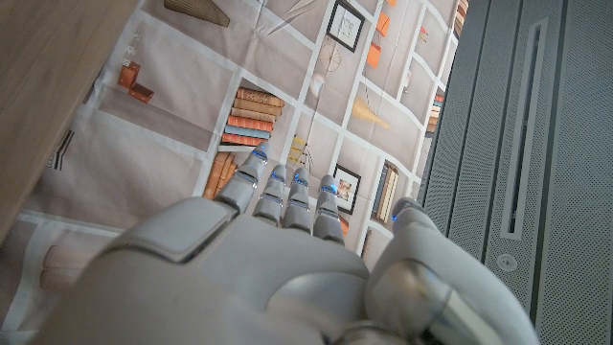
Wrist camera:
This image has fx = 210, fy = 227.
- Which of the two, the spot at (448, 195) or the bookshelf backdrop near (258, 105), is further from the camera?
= spot at (448, 195)
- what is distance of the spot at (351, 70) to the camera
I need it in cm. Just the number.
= 61.0
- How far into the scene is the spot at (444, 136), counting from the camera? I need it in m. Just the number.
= 1.547
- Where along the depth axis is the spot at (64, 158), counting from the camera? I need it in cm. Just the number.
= 36.5
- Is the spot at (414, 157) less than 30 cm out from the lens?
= No
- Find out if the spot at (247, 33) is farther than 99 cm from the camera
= No
